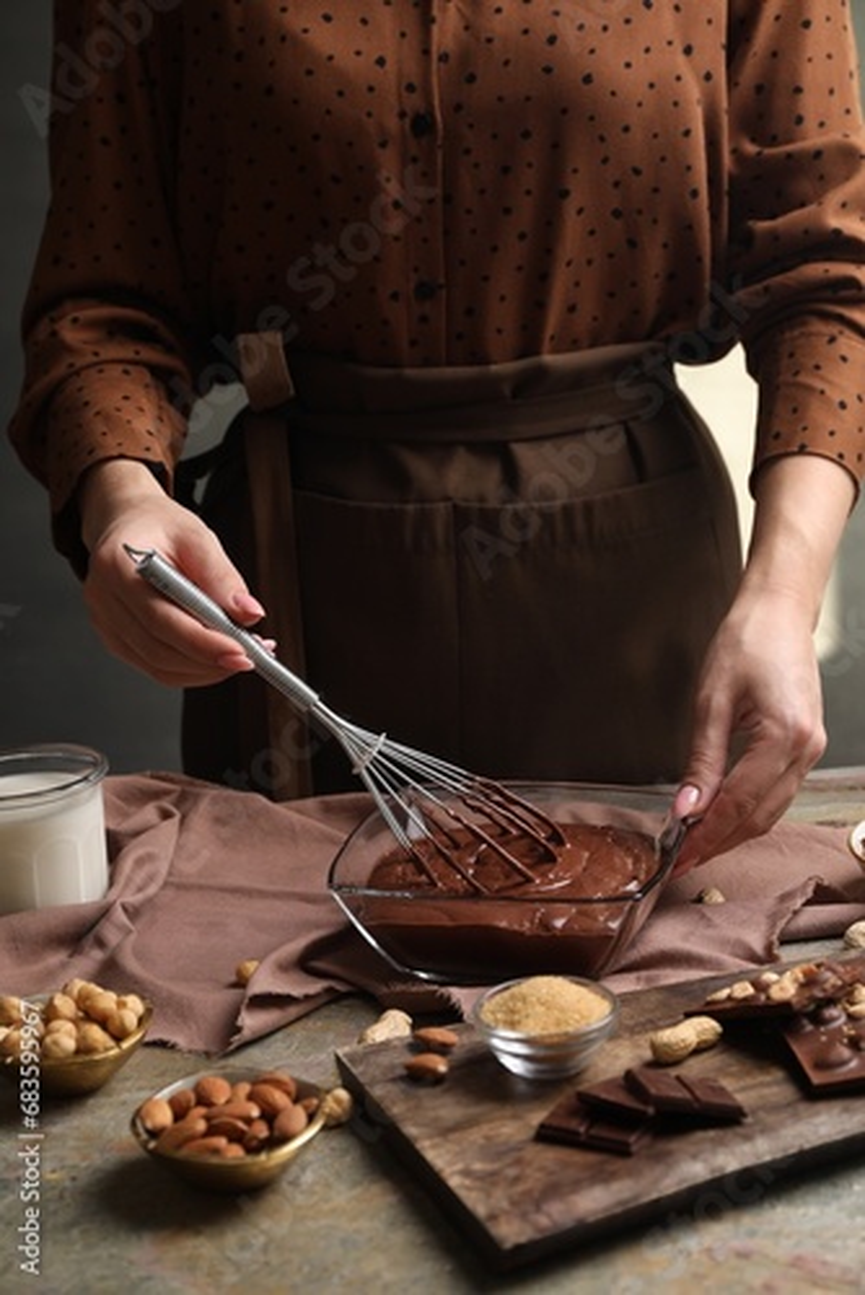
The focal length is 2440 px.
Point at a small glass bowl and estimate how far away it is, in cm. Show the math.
Location: (547, 1045)
Edge pixels: (485, 1039), (615, 1029)
Size in pixels = √((615 - 485)² + (1039 - 1029)²) = 130 px
Real size ≈ 5.7 cm
Distance = focal length × real size / size in pixels = 2440 × 5.7 / 130 = 107.0 cm
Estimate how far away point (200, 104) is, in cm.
145.9
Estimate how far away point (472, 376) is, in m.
1.465
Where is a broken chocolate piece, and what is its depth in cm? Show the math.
Location: (685, 1096)
Edge pixels: (625, 1078), (747, 1112)
Size in pixels = √((747 - 625)² + (1112 - 1078)²) = 127 px
Real size ≈ 5.3 cm
Distance = focal length × real size / size in pixels = 2440 × 5.3 / 127 = 101.8 cm
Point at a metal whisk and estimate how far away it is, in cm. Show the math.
Location: (389, 762)
Edge pixels: (130, 555), (534, 876)
Size in pixels = √((534 - 130)² + (876 - 555)²) = 516 px
Real size ≈ 27.5 cm
Distance = focal length × real size / size in pixels = 2440 × 27.5 / 516 = 130.0 cm
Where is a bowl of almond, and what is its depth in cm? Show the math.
Location: (234, 1125)
Edge pixels: (135, 1138), (348, 1109)
Size in pixels = √((348 - 135)² + (1138 - 1109)²) = 215 px
Real size ≈ 9.0 cm
Distance = focal length × real size / size in pixels = 2440 × 9.0 / 215 = 102.1 cm
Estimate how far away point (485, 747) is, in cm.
151.2
